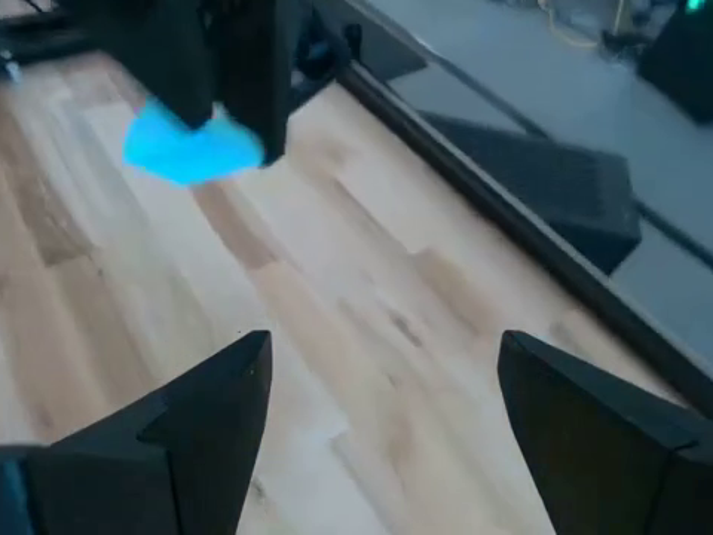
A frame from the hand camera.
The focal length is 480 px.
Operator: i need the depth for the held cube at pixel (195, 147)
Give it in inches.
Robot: around 6.0 inches
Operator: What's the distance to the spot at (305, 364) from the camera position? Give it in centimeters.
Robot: around 35.3 centimeters
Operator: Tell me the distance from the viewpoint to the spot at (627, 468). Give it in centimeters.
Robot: around 6.6 centimeters
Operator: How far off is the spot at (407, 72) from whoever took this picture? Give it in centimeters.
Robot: around 247.1 centimeters
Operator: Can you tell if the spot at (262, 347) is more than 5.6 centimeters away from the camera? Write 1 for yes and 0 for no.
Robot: 1
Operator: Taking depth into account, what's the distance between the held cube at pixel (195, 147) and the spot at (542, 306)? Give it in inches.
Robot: around 13.5 inches
